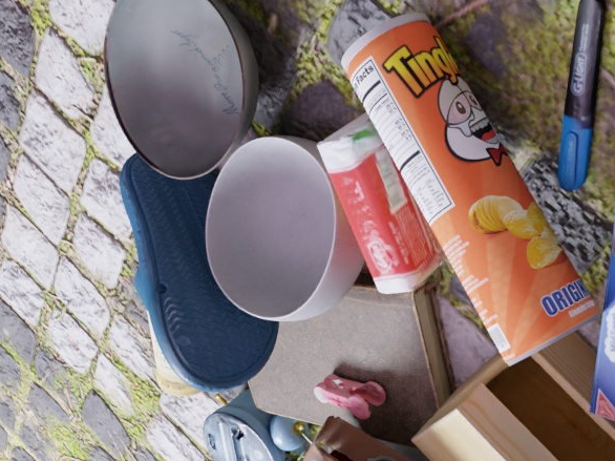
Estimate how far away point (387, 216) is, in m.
0.623
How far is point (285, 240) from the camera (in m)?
0.673
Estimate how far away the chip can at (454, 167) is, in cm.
58.0
